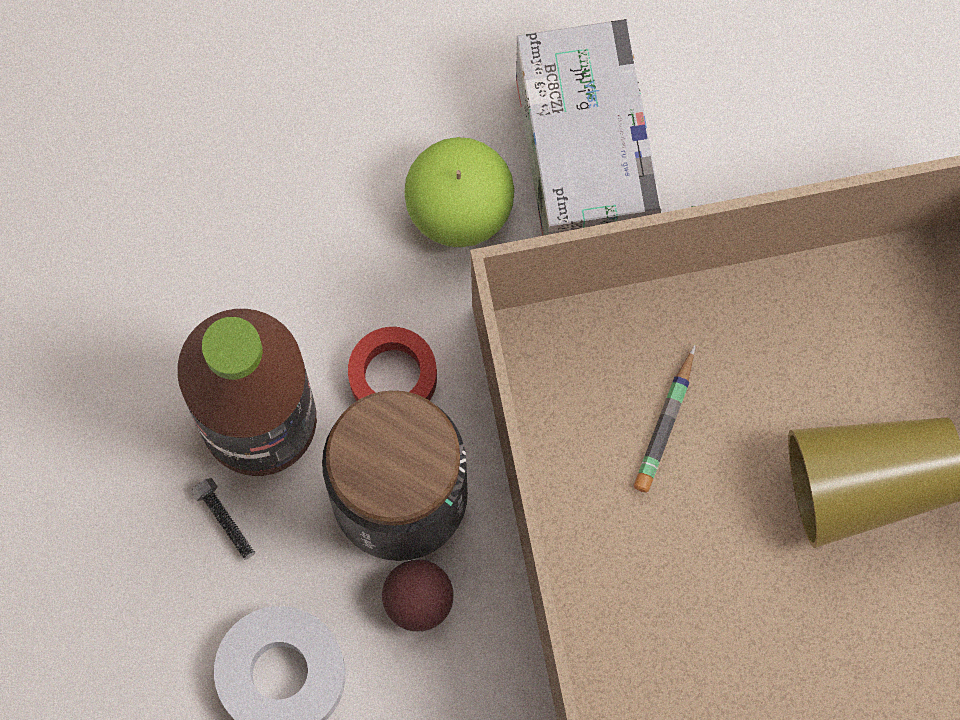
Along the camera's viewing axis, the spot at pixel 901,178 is 156 cm out.
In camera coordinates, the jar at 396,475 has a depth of 153 cm.
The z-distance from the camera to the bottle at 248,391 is 151 cm.
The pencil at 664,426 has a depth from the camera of 164 cm.
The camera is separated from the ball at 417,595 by 159 cm.
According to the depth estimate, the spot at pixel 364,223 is 168 cm from the camera.
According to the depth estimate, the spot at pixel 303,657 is 162 cm from the camera.
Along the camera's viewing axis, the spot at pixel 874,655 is 162 cm out.
